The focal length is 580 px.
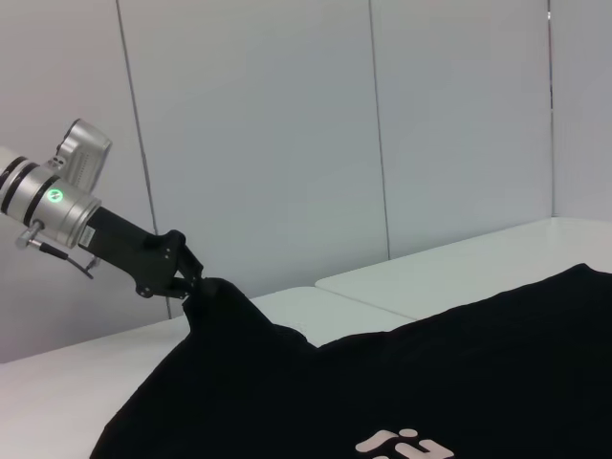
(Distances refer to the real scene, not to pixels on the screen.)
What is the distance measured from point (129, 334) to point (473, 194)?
65.7 centimetres

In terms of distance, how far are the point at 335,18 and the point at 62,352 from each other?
624 millimetres

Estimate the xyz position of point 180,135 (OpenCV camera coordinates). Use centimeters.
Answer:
(-18.9, -13.8, 83.6)

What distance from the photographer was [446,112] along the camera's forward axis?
102.5 cm

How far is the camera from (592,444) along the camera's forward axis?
402 mm

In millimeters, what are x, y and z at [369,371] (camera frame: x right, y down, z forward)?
(55, 133, 552)

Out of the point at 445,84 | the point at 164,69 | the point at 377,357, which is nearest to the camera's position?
the point at 377,357

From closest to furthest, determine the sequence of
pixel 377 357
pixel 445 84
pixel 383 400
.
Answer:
pixel 383 400, pixel 377 357, pixel 445 84

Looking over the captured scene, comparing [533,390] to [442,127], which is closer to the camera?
[533,390]

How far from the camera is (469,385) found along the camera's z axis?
1.659 ft

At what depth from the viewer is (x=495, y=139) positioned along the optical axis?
1.078 meters

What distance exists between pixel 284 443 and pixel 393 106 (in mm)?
673

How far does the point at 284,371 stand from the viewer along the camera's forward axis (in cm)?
56.2

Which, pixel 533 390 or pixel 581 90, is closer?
pixel 533 390

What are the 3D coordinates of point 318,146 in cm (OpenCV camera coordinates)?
(1.2, -13.7, 93.1)

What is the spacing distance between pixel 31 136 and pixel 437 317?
561 mm

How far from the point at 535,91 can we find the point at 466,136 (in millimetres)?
174

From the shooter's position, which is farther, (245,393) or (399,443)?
(245,393)

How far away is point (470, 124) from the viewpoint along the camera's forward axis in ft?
3.445

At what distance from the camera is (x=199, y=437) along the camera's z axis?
461 millimetres

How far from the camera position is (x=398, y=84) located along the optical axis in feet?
3.209

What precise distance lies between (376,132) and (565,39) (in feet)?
1.336

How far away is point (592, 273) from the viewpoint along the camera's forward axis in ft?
2.567
